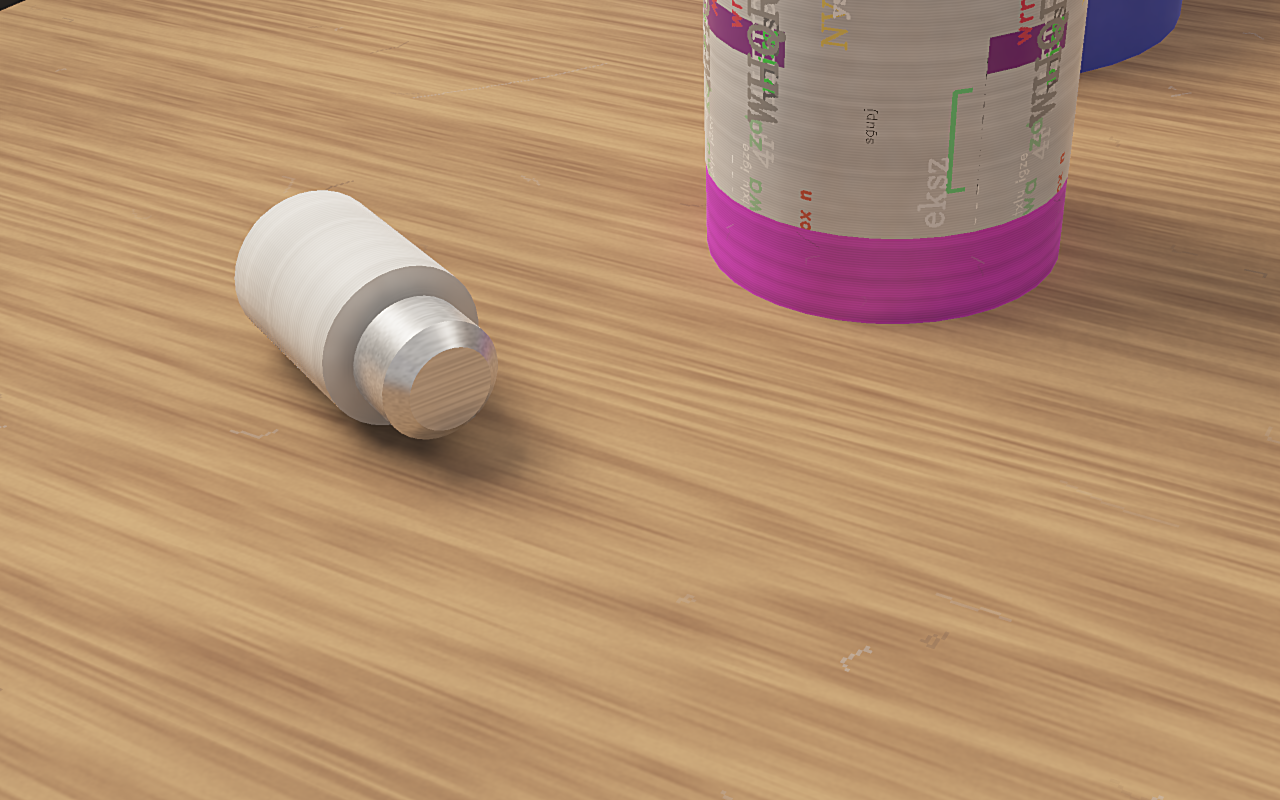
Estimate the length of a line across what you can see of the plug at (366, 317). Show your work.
Real size: about 2.4 cm
Endpoints: (308, 377), (427, 255)
Size in the image = sqrt((427 - 308)^2 + (377 - 255)^2) = 170 px
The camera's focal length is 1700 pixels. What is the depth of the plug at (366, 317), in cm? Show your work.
Distance from the camera = focal length * real size / size in the image = 1700 * 2.4 / 170 = 24.0 cm
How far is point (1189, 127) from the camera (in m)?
0.323
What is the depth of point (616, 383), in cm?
25.4
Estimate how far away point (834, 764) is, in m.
0.188
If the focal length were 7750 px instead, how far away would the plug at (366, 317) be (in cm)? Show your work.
Distance from the camera = focal length * real size / size in the image = 7750 * 2.4 / 170 = 109.4 cm
